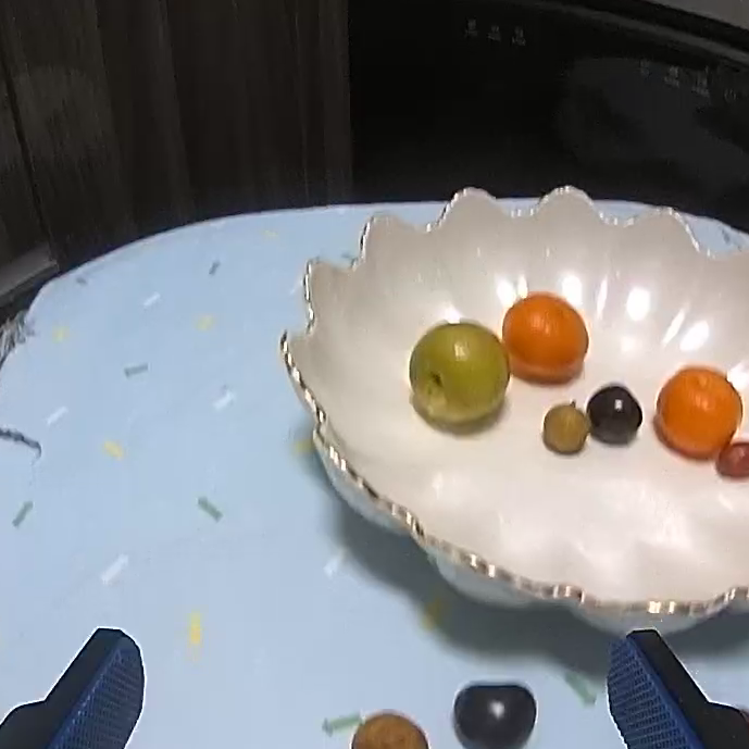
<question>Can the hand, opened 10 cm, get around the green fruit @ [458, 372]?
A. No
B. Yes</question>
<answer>B.</answer>
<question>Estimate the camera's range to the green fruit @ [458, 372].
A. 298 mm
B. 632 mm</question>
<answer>A.</answer>
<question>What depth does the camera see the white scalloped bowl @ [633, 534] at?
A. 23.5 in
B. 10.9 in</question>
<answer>B.</answer>
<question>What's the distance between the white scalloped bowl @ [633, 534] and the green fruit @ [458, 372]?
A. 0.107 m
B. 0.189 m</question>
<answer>A.</answer>
